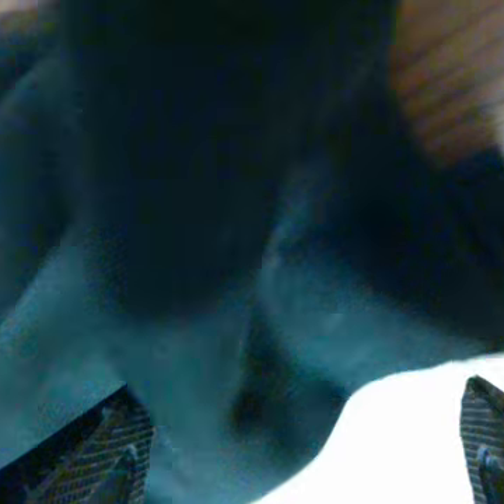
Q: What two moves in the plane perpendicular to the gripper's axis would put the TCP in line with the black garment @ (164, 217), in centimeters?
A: 3.1 centimeters to the left, 3.5 centimeters up
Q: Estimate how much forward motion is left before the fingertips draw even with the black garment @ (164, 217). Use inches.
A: 1.0 inches
